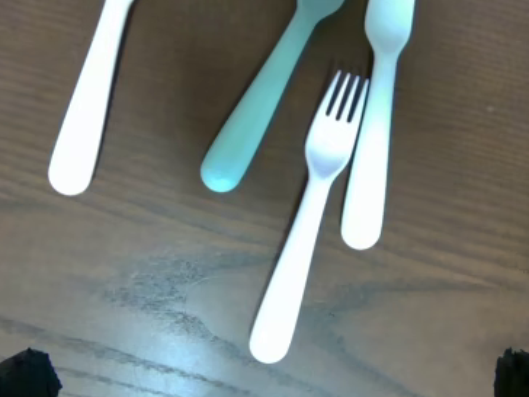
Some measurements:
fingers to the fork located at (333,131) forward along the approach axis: 17.6 centimeters
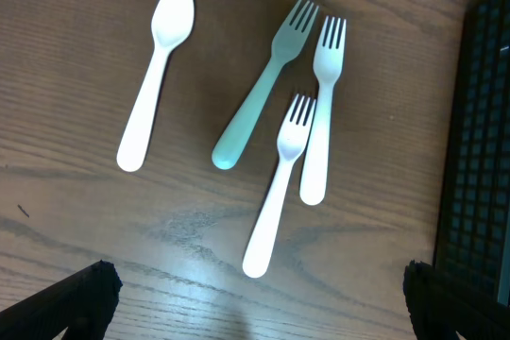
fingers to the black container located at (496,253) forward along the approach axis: 9.1 centimeters
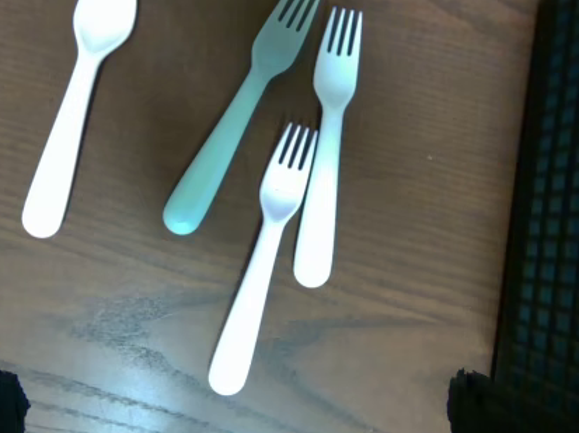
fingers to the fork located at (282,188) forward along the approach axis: 18.1 centimeters
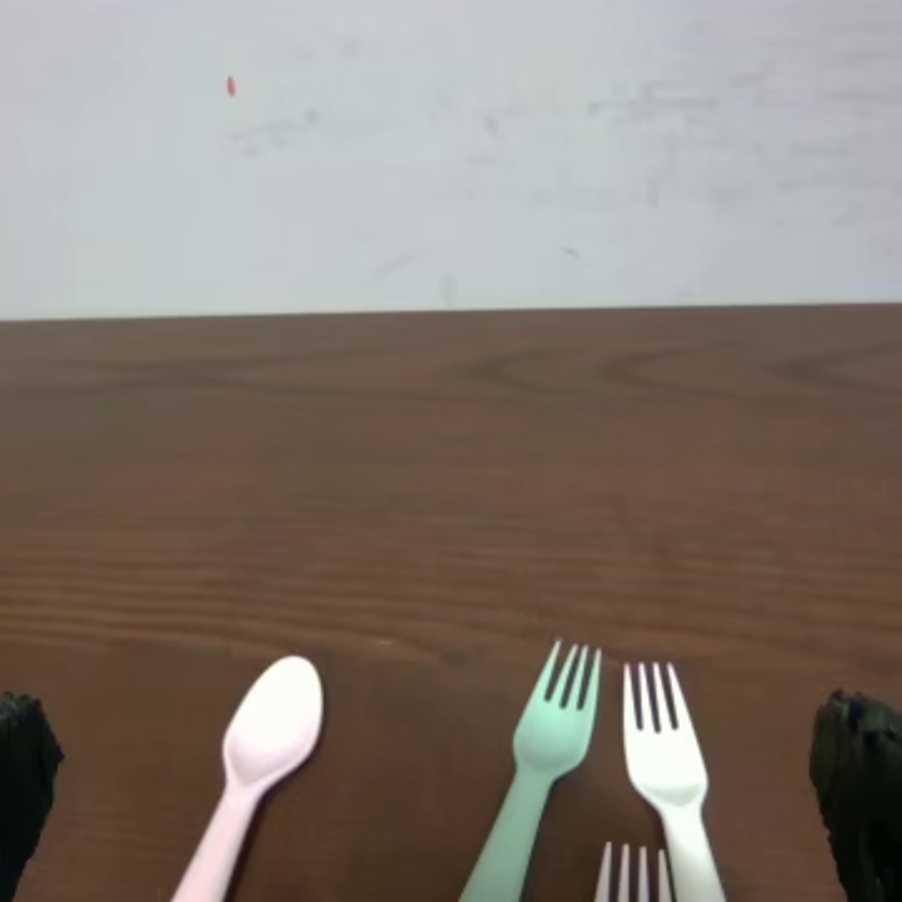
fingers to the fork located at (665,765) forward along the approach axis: 12.9 centimeters
